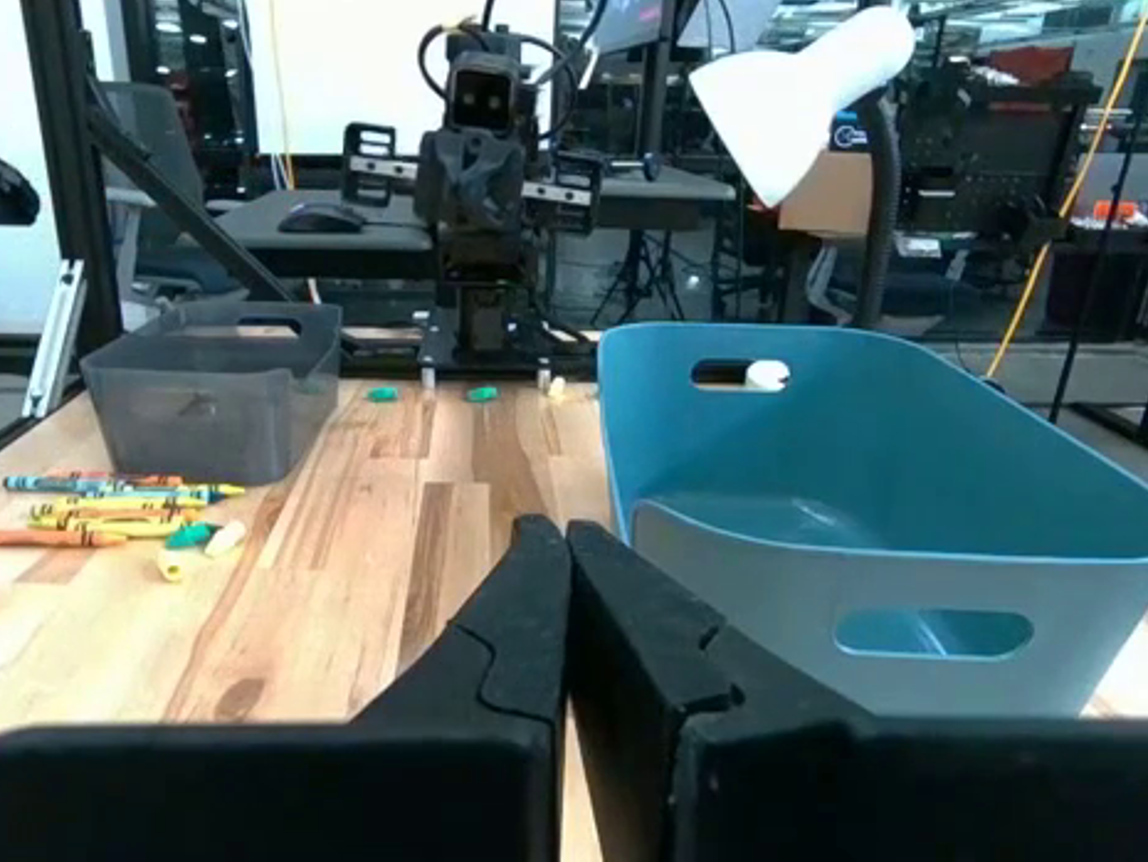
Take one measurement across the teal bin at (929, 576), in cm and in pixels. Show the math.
Actual size: about 28.2 cm
Edges: (601, 351), (1112, 658)
Apparent size = sqrt((1112 - 601)^2 + (658 - 351)^2) = 596 px
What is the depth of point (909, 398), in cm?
45.5
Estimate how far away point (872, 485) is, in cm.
48.1
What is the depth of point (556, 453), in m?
0.602
